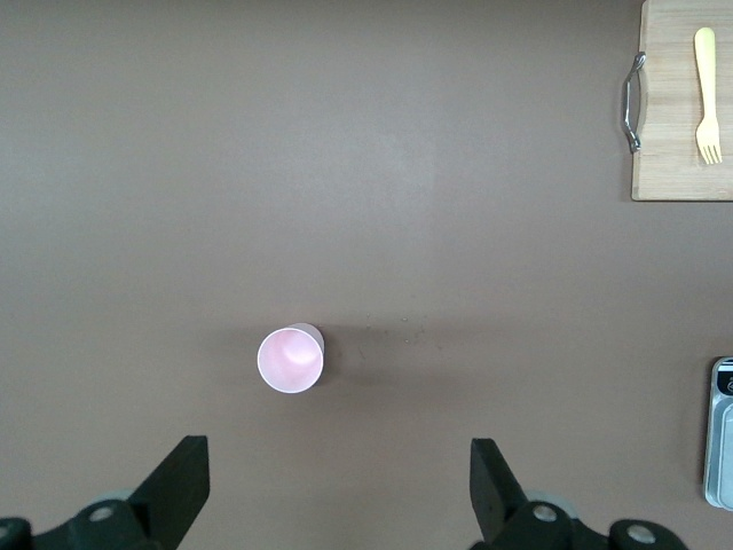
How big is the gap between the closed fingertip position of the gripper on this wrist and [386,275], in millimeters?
422

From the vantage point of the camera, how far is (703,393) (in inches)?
23.05

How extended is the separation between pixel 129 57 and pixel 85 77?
6.3 cm

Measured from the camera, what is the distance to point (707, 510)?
0.602m

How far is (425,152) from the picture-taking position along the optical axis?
1.839 ft

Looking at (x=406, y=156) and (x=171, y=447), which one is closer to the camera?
(x=406, y=156)

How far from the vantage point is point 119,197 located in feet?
1.888

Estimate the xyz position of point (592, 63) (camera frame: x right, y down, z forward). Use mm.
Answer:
(276, -268, 545)

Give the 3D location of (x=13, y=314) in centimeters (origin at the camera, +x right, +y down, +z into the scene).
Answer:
(-48.3, 4.7, 59.5)

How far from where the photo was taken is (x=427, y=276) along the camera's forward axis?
578 mm

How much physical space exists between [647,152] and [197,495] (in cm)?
61.7

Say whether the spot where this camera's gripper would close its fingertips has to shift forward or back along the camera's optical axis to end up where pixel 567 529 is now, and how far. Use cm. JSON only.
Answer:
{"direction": "back", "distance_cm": 6.6}

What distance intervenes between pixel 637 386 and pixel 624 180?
0.892 feet

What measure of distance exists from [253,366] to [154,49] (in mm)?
424

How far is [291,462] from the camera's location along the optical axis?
23.99 inches

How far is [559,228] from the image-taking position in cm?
56.7

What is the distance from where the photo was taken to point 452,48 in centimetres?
54.7

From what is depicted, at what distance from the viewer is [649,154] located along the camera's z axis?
1.804 feet

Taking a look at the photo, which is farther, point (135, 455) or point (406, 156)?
point (135, 455)

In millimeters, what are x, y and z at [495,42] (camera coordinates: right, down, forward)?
(155, -293, 545)

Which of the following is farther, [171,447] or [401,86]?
[171,447]

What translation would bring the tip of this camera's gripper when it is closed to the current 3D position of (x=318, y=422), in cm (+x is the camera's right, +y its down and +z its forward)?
(-5.9, 13.1, 43.8)

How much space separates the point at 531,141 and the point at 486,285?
191 mm

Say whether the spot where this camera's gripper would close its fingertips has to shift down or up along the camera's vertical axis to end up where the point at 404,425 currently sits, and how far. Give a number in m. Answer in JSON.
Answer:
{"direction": "down", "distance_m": 0.135}

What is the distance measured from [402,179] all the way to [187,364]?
37.9cm
